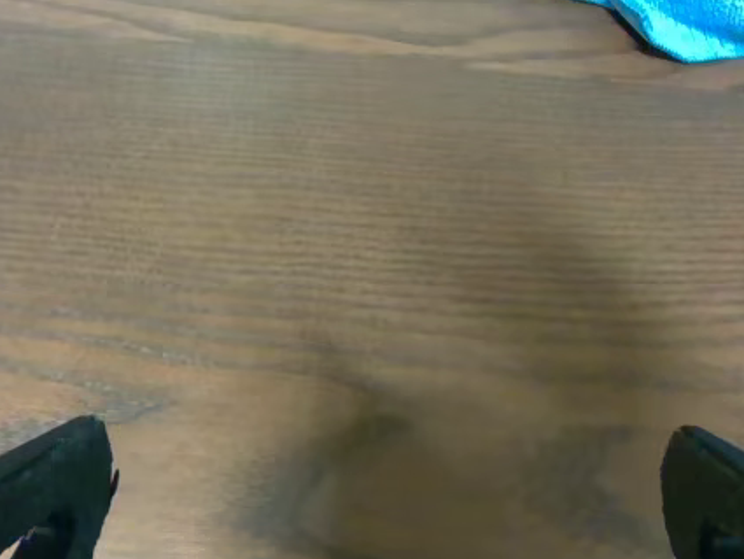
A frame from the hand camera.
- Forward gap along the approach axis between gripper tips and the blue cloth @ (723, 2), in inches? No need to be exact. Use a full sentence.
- The forward offset of the blue cloth @ (723, 2) from the gripper's fingertips along the gripper's axis is 10 in.
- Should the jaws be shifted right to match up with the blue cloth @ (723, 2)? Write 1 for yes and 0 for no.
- 1
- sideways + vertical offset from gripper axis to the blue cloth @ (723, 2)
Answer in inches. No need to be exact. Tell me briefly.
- It's 7 in to the right and 3 in up.
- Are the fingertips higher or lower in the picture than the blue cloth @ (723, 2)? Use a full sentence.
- The fingertips are lower in the picture.
